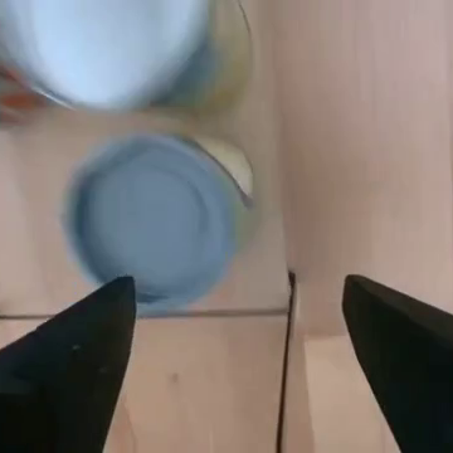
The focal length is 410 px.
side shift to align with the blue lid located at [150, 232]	Left: 32 mm.
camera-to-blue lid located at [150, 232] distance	149 mm.
